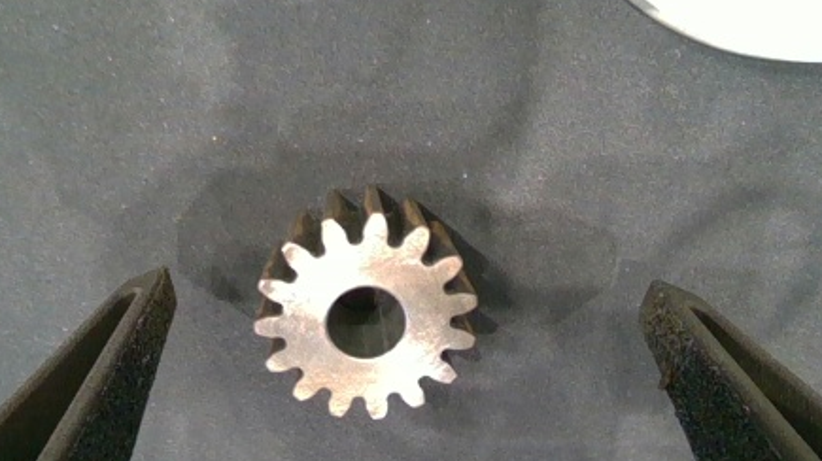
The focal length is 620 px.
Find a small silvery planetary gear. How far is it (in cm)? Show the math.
Pixel: (346, 267)
Edge pixels: (272, 254), (446, 350)
Size in pixels = sqrt((446 - 272)^2 + (350 - 254)^2) = 199 px
Actual size: about 3.9 cm
Depth = focal length * actual size / size in pixels = 620 * 3.9 / 199 = 12.2 cm
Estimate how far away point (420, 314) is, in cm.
11.6
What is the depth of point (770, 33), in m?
0.116
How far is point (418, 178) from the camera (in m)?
0.130
